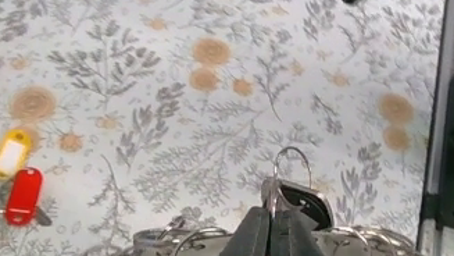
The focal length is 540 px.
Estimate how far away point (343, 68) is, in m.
0.590
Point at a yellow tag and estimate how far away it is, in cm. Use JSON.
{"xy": [10, 156], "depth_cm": 44.4}
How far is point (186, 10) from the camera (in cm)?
59.4
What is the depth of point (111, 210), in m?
0.442
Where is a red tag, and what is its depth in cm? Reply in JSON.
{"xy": [29, 180], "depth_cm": 43.1}
